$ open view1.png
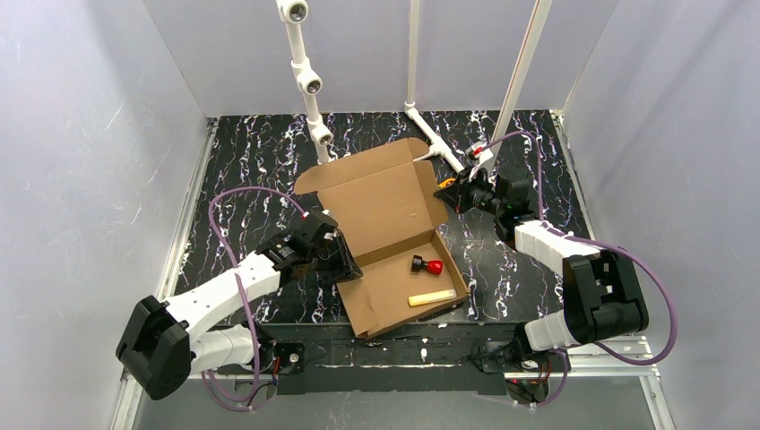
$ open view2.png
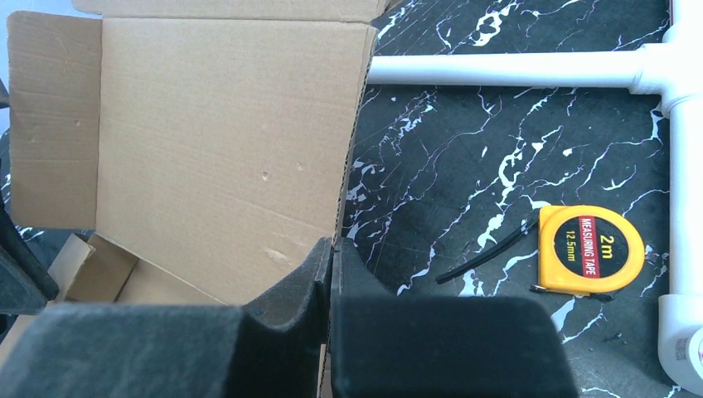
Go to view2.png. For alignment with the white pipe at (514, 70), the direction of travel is right.
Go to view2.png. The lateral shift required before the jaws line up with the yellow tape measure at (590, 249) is sixteen centimetres to the right.
